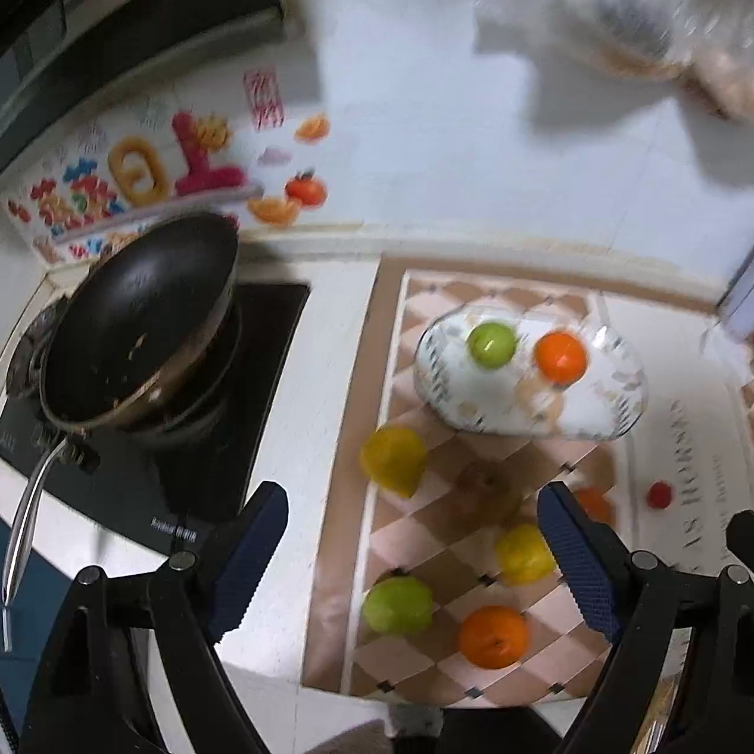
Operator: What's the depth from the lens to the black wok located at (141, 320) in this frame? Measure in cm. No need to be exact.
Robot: Roughly 40 cm.
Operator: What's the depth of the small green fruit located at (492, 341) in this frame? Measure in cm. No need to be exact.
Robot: Roughly 38 cm.
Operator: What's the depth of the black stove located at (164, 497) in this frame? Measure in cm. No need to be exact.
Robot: Roughly 34 cm.
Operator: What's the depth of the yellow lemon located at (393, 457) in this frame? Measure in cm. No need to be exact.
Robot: Roughly 31 cm.
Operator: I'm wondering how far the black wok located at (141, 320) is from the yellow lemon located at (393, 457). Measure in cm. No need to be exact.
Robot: Roughly 40 cm.
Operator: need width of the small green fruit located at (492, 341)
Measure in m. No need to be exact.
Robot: Roughly 0.05 m.
